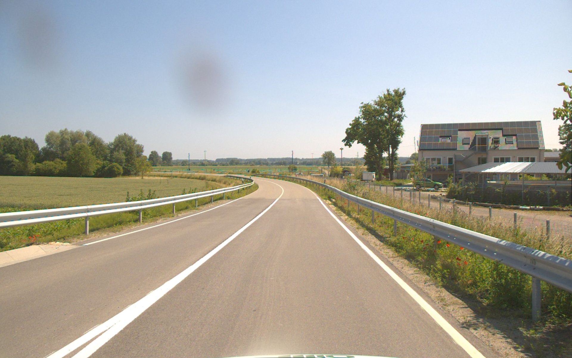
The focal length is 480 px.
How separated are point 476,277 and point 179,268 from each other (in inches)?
185

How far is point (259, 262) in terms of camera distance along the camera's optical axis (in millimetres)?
8832

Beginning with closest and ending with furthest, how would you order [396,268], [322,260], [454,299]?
[454,299], [396,268], [322,260]

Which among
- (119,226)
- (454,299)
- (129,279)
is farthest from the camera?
(119,226)

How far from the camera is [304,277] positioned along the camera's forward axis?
751 cm

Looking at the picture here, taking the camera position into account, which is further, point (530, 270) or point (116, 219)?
point (116, 219)

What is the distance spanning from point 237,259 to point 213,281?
6.95 ft

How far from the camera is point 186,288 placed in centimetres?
662

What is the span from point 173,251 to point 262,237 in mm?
3097

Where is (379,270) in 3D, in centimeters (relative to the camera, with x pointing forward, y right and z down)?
(832, 153, 155)

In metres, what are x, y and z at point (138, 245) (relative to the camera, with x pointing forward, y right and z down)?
(11.03, -3.49, 1.52)

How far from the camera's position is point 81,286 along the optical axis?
6.77m

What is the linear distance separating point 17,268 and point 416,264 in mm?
7185

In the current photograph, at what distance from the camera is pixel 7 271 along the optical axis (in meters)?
8.15

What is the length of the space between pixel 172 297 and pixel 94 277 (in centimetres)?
183

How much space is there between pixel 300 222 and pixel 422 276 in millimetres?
9251

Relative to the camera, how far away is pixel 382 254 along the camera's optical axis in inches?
392

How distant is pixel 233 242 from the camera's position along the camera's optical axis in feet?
37.0

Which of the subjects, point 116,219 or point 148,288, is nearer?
point 148,288

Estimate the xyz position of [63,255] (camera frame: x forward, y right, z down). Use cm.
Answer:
(988, -467, 156)

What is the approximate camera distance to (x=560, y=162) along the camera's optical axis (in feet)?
21.3

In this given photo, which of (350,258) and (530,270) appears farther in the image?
(350,258)

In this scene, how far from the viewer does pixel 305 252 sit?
1014cm
